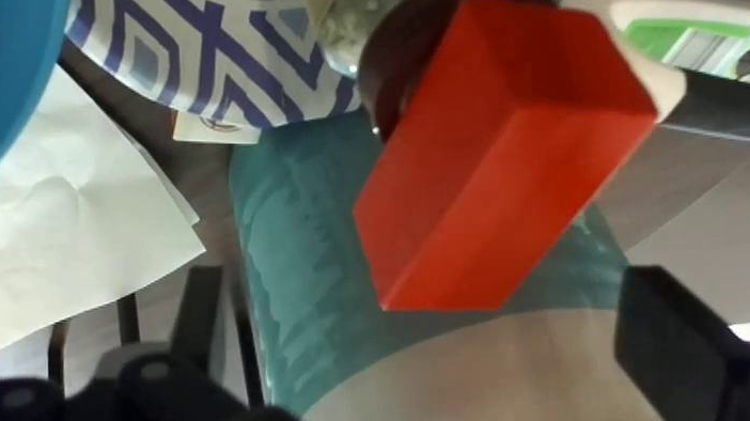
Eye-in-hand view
Query: how long the orange block in real life
Report lengths in cm. Reply in plain English.
Result: The estimate for the length of the orange block is 7 centimetres.
Query: Can the hand, opened 2 centimetres, get around the orange block? Return a boolean.
Result: False
